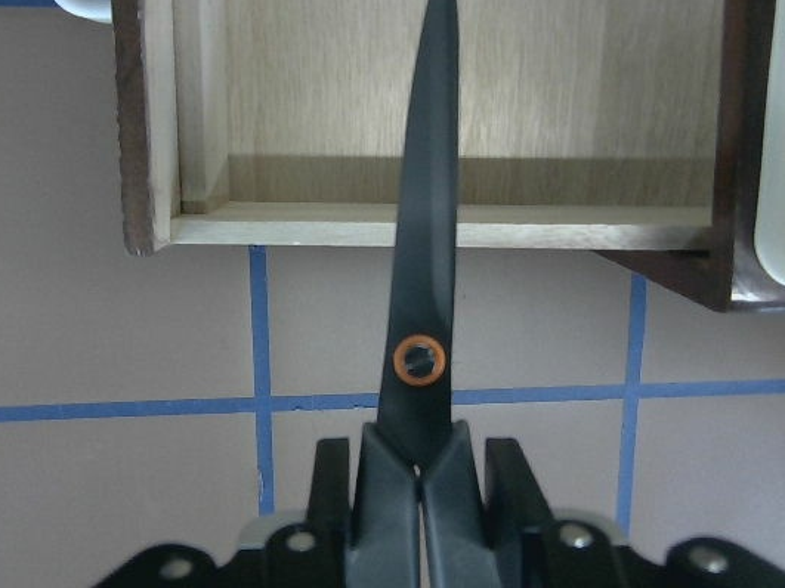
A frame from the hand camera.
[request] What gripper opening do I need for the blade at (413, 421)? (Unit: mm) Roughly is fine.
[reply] 12 millimeters
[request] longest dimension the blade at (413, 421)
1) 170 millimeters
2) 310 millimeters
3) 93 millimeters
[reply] 3
